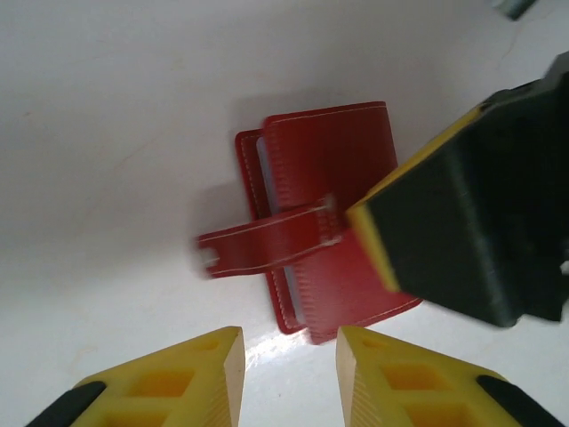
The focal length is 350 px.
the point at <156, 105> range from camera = 0.167 m
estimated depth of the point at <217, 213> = 0.175 m
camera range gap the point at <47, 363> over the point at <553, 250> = 0.074 m
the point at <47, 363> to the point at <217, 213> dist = 0.105 m
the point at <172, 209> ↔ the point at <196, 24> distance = 0.091 m
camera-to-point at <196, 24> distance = 0.169 m
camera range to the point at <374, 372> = 0.066 m
